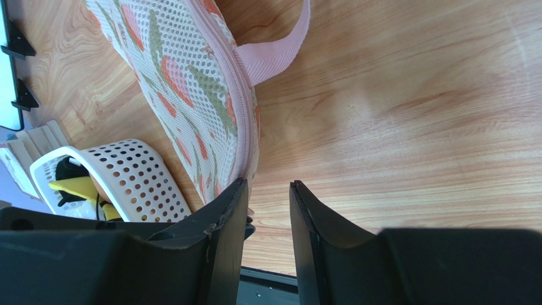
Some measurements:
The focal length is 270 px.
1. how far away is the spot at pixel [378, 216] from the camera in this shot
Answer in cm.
Looking through the camera, the spot at pixel [378, 216] is about 21.2cm away.
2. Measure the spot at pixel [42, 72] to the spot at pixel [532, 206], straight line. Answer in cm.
The Euclidean distance from the spot at pixel [42, 72] to the spot at pixel [532, 206] measures 66.5cm.
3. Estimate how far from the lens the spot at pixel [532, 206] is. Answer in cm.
From where the picture was taken, the spot at pixel [532, 206] is about 15.1cm away.
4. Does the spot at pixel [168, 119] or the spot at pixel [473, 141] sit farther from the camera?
Between the spot at pixel [473, 141] and the spot at pixel [168, 119], the one that lies farther from the camera is the spot at pixel [168, 119].
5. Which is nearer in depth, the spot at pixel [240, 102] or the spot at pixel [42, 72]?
Looking at the spot at pixel [240, 102] and the spot at pixel [42, 72], what sits nearer the lens is the spot at pixel [240, 102].
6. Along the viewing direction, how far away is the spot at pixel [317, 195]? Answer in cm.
In this image, the depth of the spot at pixel [317, 195] is roughly 23.8cm.
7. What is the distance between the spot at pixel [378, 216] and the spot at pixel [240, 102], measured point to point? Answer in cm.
The distance of the spot at pixel [378, 216] from the spot at pixel [240, 102] is about 14.3cm.
